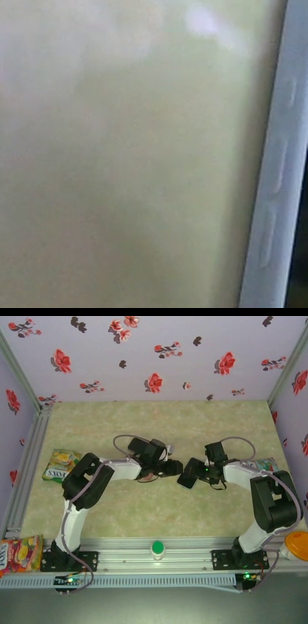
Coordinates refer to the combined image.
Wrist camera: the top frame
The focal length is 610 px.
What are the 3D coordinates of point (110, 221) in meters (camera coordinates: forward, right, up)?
(0.100, -0.007, -0.011)

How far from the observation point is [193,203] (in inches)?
4.33

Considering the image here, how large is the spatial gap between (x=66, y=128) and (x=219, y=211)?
0.03 m

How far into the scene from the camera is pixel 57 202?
0.312 ft

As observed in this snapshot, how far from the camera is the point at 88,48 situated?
0.331 ft

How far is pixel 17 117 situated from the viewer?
93 mm

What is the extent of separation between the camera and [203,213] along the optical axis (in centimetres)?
11.1

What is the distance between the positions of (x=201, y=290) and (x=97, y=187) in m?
0.03

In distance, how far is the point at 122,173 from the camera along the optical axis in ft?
0.34

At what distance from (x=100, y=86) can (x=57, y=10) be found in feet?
0.04

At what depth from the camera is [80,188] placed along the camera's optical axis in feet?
0.32

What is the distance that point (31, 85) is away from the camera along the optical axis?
9.5cm

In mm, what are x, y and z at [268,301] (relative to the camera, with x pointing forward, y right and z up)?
(105, 20, -26)

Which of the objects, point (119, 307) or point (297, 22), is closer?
point (119, 307)

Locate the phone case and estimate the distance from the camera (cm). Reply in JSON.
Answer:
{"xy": [273, 202], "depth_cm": 11.1}

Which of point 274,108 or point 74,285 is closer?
point 74,285

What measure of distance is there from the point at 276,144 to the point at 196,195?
20mm
